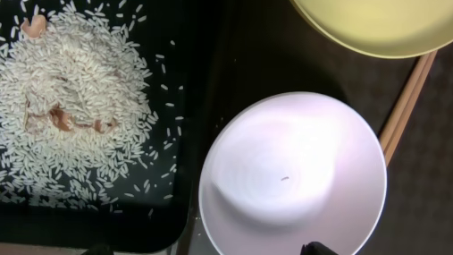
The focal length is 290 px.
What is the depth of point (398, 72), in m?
0.222
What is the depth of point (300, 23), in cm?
20.8
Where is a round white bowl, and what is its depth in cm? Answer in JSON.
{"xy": [294, 176], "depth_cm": 22.1}
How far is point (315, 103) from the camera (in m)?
0.177
